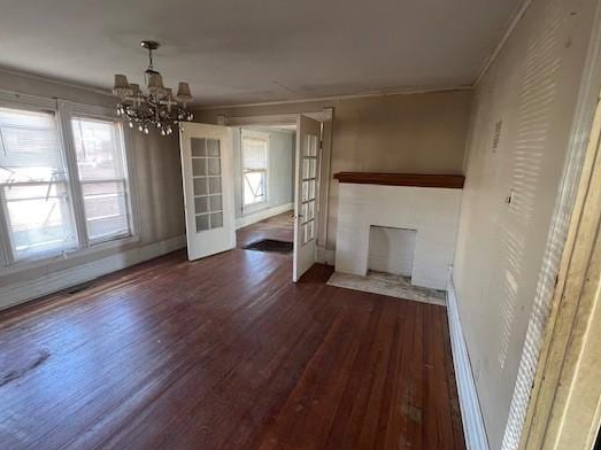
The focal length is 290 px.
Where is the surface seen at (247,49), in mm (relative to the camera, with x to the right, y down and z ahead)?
(-408, -1322, 2244)

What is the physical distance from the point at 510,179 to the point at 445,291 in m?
2.39

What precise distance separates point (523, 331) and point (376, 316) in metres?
1.98

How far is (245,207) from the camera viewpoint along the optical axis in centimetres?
668

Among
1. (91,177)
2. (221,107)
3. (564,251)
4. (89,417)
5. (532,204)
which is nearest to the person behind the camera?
(564,251)

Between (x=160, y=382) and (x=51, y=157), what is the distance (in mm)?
2876

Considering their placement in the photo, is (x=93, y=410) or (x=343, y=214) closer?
(x=93, y=410)

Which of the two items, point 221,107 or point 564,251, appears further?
point 221,107

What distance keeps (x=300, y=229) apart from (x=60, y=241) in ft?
9.42

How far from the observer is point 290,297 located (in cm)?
331

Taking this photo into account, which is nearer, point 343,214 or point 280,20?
point 280,20

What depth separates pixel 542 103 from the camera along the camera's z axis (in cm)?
119

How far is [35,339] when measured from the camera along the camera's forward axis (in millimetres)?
2396

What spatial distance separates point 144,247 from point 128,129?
1.70m

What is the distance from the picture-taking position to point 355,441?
1.63 metres

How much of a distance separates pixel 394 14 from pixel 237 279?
10.2ft

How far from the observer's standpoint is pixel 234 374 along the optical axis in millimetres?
2090

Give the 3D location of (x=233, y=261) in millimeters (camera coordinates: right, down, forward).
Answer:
(-1035, 558, 4455)

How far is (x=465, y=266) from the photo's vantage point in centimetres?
253

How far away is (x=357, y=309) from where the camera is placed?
3119 millimetres

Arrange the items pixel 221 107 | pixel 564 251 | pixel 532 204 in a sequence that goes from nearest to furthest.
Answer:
pixel 564 251 → pixel 532 204 → pixel 221 107

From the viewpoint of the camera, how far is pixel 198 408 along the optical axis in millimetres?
1790

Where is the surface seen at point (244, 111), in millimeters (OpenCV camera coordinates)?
(-875, -1721, 4502)
